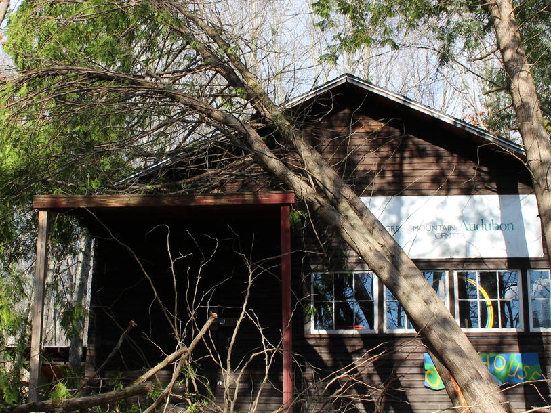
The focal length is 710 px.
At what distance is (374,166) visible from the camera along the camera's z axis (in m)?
11.7

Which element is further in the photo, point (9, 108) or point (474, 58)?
point (474, 58)

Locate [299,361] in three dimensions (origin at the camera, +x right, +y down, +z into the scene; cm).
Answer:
(36, 240, 1111)

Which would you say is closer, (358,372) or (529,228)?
(358,372)

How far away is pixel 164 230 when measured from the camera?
11.4m

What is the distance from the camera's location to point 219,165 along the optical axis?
11175mm

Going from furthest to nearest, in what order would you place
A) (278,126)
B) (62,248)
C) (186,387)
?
(62,248)
(278,126)
(186,387)

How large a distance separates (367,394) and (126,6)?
6655 mm

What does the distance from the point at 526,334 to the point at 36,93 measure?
792 cm

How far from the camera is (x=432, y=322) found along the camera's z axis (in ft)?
28.3

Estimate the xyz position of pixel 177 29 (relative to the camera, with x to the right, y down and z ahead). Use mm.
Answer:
(-1375, -2474, 9846)

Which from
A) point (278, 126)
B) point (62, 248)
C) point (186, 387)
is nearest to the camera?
point (186, 387)

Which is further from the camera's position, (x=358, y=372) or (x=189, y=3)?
(x=189, y=3)

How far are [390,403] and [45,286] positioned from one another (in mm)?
5449

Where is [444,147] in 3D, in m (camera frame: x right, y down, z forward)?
(2.72, -0.95, 11.70)

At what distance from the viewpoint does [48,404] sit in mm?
5090

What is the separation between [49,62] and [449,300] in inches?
270

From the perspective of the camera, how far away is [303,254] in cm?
1137

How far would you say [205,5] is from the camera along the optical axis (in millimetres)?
9990

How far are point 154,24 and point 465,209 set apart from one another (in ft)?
18.3

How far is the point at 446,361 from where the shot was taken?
8475mm

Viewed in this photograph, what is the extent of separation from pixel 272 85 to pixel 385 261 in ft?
19.3

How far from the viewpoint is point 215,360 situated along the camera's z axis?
35.1 ft
